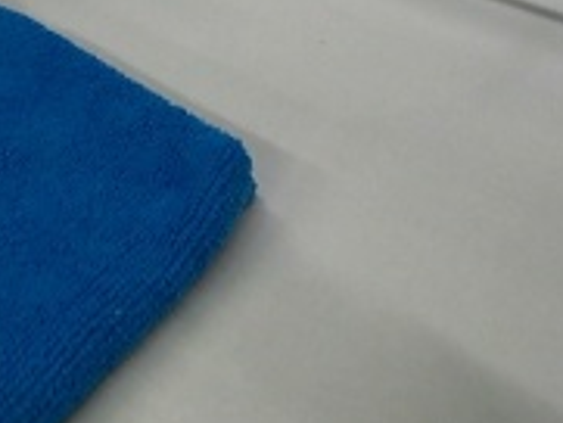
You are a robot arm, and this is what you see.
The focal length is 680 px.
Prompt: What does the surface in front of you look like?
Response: A plain, pale grey-white flat surface

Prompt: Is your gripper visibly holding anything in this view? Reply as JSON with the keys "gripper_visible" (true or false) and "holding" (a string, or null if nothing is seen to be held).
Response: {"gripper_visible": false, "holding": null}

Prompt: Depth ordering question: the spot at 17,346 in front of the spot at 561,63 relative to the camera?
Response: Yes

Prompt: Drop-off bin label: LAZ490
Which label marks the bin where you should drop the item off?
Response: LAZ490

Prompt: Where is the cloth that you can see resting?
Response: The blue cloth is lying on the pale flat surface.

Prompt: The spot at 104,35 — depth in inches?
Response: The spot at 104,35 sits about 8.7in away.

